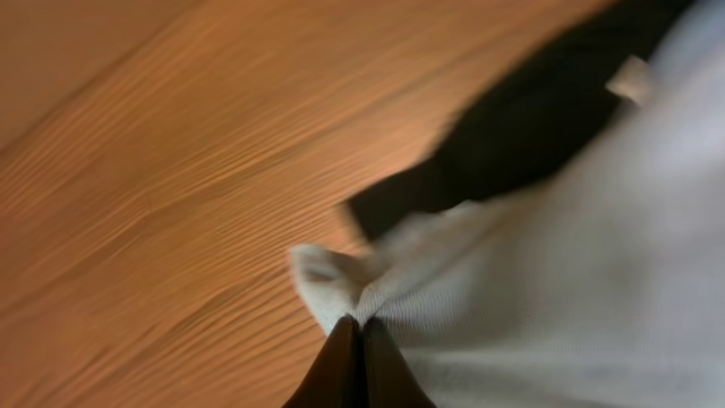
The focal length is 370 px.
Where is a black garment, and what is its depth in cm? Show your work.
Position in the image: (529, 124)
Edges: (499, 81), (564, 163)
Span in pixels = sqrt((564 - 499)**2 + (163 - 81)**2) = 105 px
True span ~ 7.5 cm
Depth = focal length * true span / span in pixels = 370 * 7.5 / 105 = 26.4 cm
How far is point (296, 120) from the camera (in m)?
0.315
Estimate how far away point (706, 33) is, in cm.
22.7
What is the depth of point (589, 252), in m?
0.235
